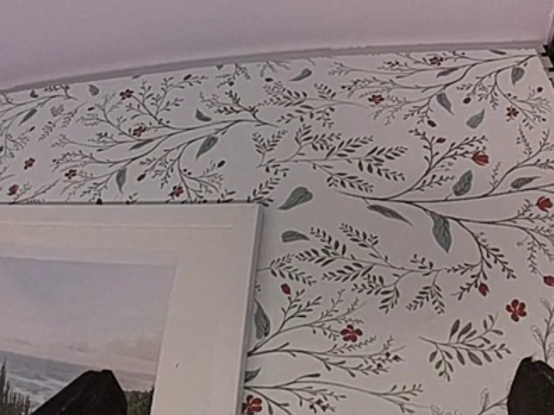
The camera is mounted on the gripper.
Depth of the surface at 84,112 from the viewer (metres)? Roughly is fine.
about 0.55 metres

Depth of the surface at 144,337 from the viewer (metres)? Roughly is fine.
about 0.37 metres

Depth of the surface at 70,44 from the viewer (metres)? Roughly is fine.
about 0.57 metres

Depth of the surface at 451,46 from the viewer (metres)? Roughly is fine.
about 0.50 metres

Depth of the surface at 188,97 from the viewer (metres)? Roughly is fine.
about 0.53 metres

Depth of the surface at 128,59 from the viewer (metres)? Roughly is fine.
about 0.58 metres

